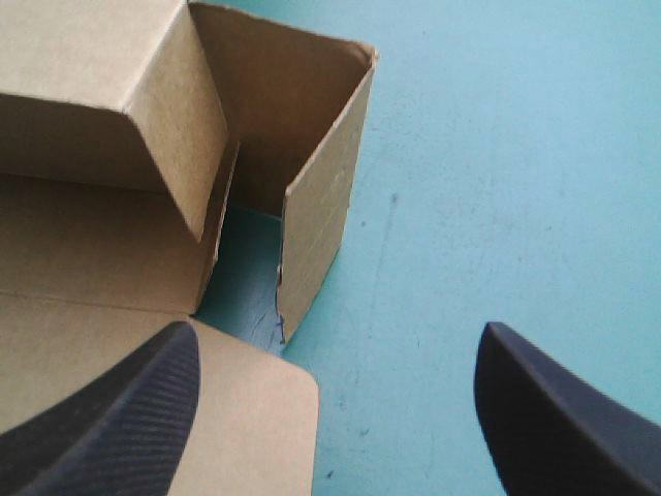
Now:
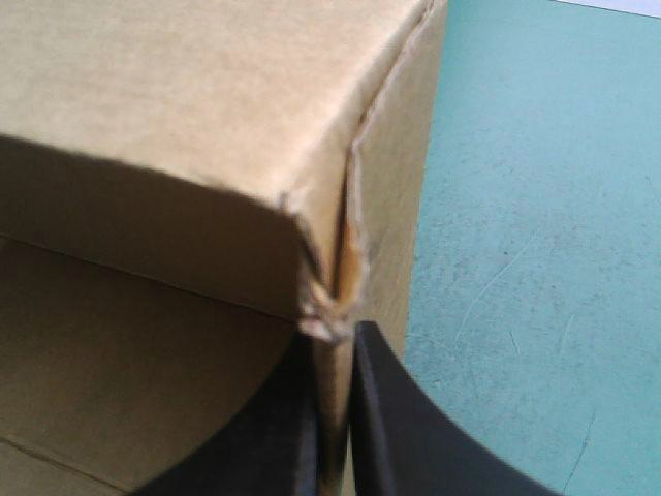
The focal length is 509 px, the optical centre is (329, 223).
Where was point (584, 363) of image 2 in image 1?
hidden
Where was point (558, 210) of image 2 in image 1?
hidden
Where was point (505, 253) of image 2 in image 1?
hidden
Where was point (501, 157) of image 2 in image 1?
hidden
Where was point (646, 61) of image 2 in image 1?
out of view
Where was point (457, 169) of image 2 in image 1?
hidden
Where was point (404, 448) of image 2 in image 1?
on the gripper
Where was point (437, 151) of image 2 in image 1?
hidden
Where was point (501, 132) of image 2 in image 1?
hidden
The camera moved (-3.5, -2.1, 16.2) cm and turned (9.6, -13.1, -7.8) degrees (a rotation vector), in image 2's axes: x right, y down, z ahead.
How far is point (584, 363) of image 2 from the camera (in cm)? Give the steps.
Match in image 1: hidden, so can't triangulate
Depth by eye ≈ 26.1 cm
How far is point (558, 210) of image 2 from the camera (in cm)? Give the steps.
Match in image 1: hidden, so can't triangulate
Depth by eye ≈ 32.5 cm
